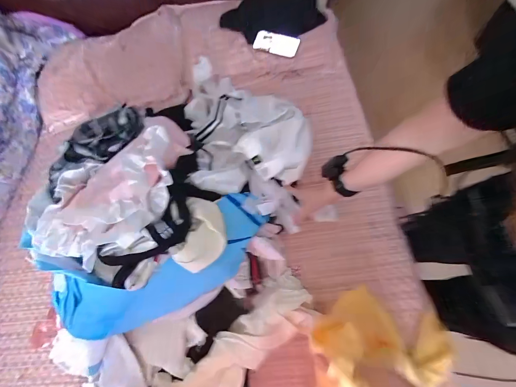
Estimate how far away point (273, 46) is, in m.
0.895
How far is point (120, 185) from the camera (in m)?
0.481
